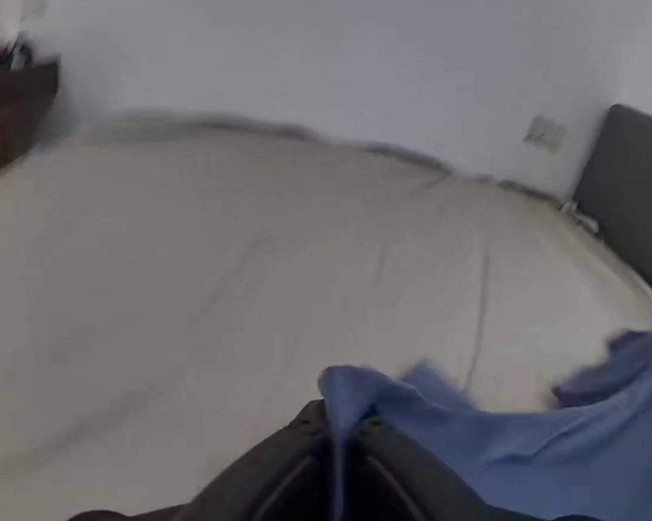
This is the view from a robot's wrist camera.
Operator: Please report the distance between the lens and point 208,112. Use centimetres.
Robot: 113.5 centimetres
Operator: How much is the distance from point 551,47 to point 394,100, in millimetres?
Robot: 650 millimetres
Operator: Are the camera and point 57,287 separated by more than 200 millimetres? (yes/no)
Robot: yes
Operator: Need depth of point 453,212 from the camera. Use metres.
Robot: 0.892 metres
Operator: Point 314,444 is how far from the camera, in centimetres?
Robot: 8.5 centimetres
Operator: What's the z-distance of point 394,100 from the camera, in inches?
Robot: 43.0 inches
